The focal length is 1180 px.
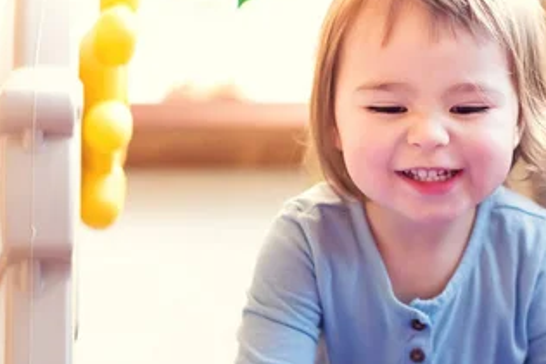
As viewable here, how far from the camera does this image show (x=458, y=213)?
2.35 feet

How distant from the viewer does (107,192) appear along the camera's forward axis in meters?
0.78

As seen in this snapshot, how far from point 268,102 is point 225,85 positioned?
5 centimetres

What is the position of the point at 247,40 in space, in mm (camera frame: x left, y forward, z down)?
(27, 1285, -152)

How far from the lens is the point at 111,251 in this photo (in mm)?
1193

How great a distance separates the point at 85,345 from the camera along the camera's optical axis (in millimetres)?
1164

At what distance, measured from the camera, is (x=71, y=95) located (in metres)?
0.64

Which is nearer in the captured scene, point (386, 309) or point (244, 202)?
point (386, 309)

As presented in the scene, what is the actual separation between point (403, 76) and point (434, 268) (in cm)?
14

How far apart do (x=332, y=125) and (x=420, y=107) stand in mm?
89

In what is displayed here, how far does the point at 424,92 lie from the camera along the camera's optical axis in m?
0.69

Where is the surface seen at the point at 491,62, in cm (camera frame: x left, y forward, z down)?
(-13, 70, -7)

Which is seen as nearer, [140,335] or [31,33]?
[31,33]

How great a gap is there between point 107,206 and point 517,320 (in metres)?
0.28

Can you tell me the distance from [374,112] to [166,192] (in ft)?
1.77

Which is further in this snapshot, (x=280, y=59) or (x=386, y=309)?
(x=280, y=59)

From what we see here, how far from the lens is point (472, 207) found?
76 centimetres

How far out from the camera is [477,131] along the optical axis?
2.28 feet

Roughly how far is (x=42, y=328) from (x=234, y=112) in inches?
23.4

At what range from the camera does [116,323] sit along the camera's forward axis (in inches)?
46.3

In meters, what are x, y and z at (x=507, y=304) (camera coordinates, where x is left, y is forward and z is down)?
(-0.15, 0.75, 0.08)
